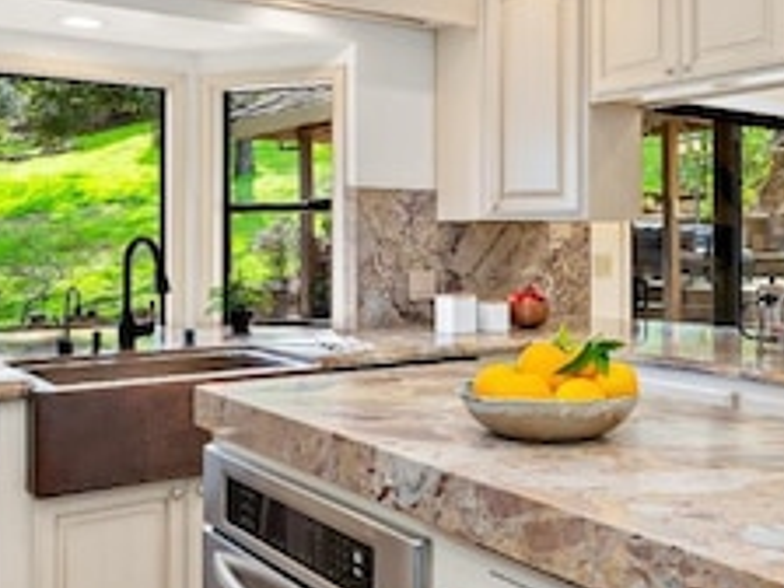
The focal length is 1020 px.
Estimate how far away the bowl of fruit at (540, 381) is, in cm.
157.9
